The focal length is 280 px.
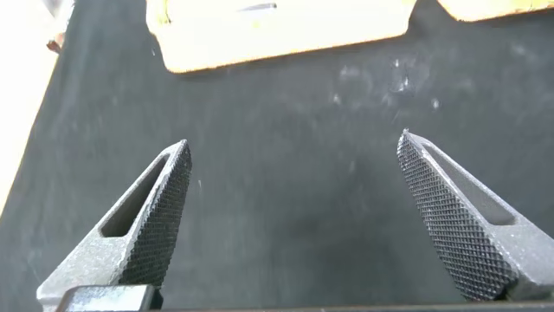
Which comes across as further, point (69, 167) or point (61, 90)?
point (61, 90)

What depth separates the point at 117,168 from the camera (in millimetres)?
332

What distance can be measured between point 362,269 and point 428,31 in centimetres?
40.1

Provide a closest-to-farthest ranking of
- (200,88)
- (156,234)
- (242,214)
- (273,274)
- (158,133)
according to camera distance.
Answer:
(156,234) < (273,274) < (242,214) < (158,133) < (200,88)

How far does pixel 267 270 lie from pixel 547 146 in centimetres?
35.0

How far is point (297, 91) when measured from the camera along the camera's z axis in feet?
1.28

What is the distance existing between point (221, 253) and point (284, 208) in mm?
76

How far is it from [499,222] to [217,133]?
308mm

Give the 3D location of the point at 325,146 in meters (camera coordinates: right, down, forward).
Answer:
(0.064, -0.009, 0.334)

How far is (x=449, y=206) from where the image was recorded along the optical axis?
3.51 inches

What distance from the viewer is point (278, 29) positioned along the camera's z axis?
40.3 centimetres

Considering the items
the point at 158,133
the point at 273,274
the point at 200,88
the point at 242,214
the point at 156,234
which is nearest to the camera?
the point at 156,234

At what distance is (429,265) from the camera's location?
253 millimetres

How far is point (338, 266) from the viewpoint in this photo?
0.836 ft

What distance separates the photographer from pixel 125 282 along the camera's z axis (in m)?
0.07

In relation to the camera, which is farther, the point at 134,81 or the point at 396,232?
the point at 134,81

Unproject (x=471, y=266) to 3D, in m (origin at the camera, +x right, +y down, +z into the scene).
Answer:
(0.058, 0.032, 0.080)

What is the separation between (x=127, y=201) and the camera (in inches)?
3.43

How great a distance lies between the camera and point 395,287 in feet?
0.80

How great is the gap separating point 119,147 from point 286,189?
0.22m

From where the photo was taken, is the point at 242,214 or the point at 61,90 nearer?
the point at 242,214

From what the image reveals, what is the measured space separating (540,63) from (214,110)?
46.9 centimetres

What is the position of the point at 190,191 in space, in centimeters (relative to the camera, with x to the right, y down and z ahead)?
(-8.9, 4.0, 30.7)
